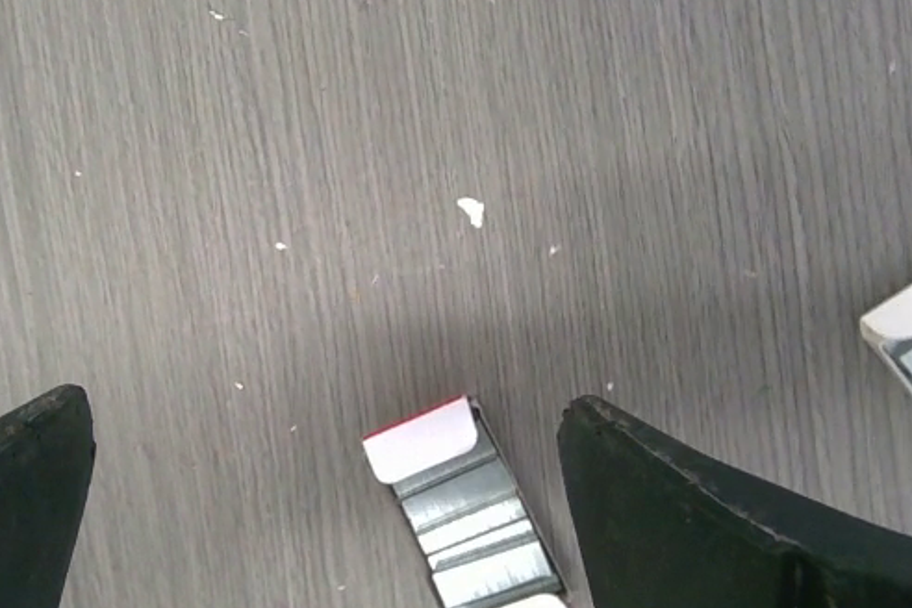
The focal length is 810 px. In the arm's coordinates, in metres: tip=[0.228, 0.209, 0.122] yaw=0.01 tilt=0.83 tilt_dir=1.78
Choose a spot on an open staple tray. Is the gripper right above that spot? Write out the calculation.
Open staple tray: at (469, 525)
Spot straight below the gripper: (400, 350)
Error right in the picture ≈ 0.022 m
Error up in the picture ≈ -0.052 m
Picture right, in the arm's axes = (cos(yaw), sin(yaw)) = (cos(0.01), sin(0.01)) = (1.000, 0.010)
Picture up, in the arm's axes = (-sin(yaw), cos(yaw)) = (-0.010, 1.000)
Move = error right · picture right + error up · picture up = 0.022 · (1.000, 0.010) + (-0.052) · (-0.010, 1.000) = (0.023, -0.052) m
Target = tip + move = (0.228, 0.209) + (0.023, -0.052) = (0.251, 0.157) m
Distance to move = √(0.023² + (-0.052)²) = 0.057 m
Lined up (within 0.02 m)? 0.057 ≥ 0.02, so no
